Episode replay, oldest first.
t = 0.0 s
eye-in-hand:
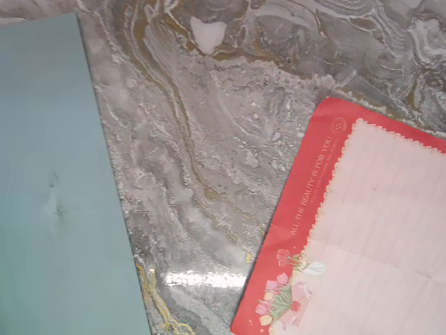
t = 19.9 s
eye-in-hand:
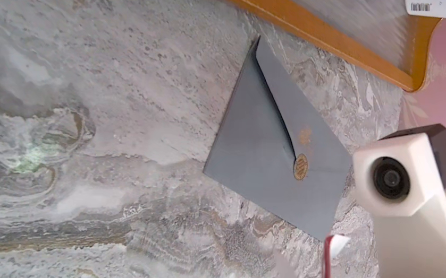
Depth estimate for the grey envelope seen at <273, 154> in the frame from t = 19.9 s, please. 32.1 cm from the camera.
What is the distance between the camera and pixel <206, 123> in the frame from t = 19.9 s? Approximately 26.8 cm.
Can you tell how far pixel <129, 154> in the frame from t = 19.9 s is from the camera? Roughly 23.0 cm from the viewpoint.
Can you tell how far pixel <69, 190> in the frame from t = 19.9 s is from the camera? Pixel <69, 190> in the frame from t = 19.9 s sits about 20.9 cm away.
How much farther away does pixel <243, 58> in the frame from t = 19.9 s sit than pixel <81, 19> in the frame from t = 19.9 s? Something like 7.9 cm.
